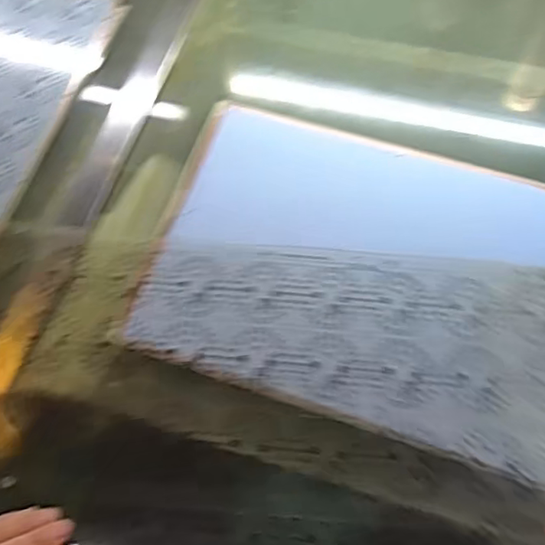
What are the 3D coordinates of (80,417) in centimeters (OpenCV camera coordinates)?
(-13.3, 9.8, 41.2)

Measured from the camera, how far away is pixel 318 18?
71.5 centimetres

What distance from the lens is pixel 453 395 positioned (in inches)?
16.82

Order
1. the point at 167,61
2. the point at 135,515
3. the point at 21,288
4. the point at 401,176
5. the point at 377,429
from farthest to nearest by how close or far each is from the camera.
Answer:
the point at 167,61
the point at 401,176
the point at 21,288
the point at 377,429
the point at 135,515

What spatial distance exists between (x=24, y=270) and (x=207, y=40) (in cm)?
29.0

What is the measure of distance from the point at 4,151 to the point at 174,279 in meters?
0.21

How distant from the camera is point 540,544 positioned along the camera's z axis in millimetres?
358

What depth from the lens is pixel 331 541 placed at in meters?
0.37

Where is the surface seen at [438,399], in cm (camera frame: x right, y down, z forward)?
(11.4, 8.5, 42.5)

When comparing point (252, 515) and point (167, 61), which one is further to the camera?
point (167, 61)

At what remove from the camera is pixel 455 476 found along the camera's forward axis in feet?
1.28

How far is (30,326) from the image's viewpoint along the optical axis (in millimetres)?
445

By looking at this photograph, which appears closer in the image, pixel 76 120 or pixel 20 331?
pixel 20 331

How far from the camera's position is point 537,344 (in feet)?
1.45

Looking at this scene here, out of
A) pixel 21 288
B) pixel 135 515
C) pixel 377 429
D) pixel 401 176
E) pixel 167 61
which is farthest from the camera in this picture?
pixel 167 61

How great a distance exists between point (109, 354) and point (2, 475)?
0.328 ft

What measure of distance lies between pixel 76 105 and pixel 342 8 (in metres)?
0.38

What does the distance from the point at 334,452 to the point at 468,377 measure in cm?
11.3

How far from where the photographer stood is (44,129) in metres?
0.52

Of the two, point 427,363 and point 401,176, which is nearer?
point 427,363

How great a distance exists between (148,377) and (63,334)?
75mm

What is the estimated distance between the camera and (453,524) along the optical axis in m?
0.37

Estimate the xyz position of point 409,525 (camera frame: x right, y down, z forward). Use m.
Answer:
(0.080, 0.147, 0.373)
